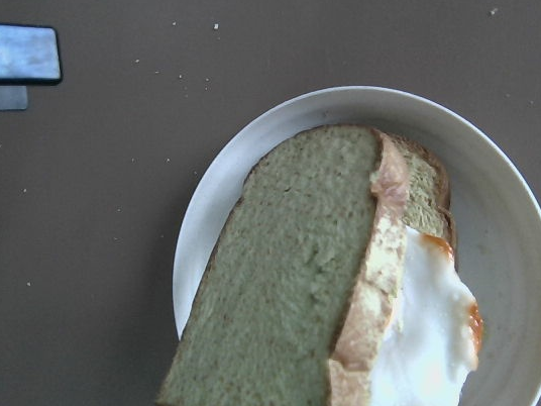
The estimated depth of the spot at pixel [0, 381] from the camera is 388 mm.
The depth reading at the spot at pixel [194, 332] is 194 mm.
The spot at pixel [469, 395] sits 212 mm from the camera.
